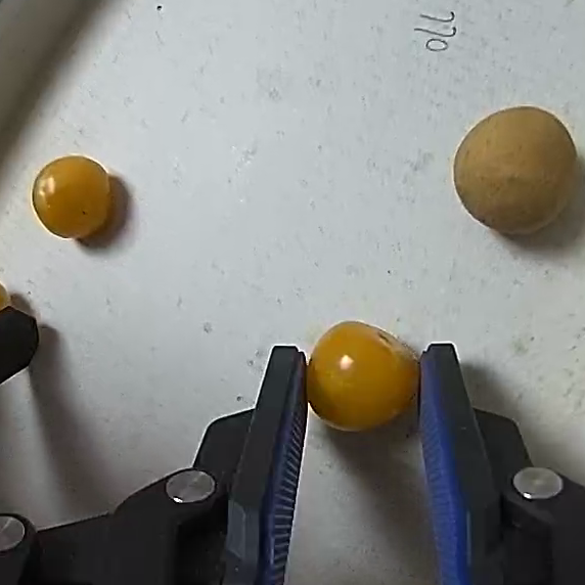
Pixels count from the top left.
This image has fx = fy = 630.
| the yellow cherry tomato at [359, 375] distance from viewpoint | 0.11m |
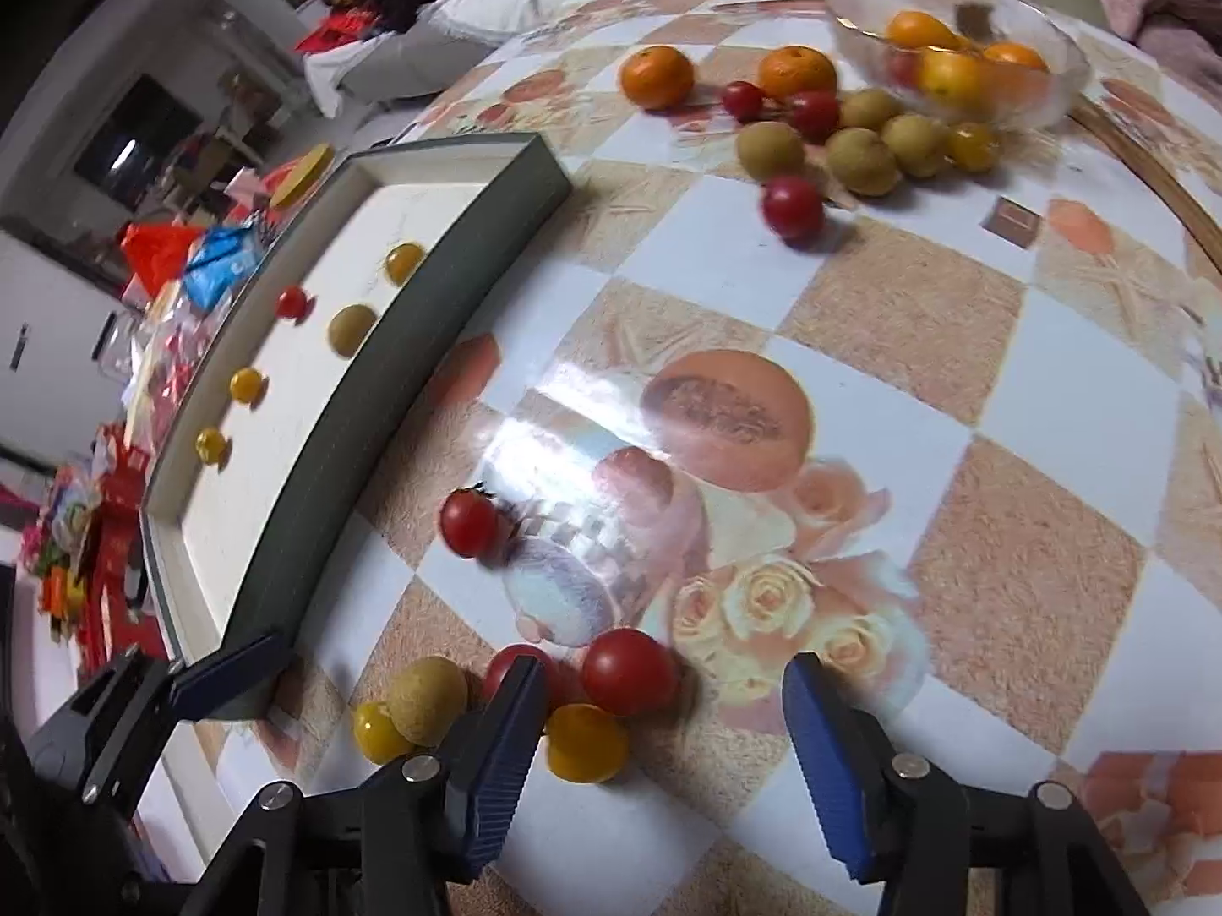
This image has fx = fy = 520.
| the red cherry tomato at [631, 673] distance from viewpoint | 0.12m |
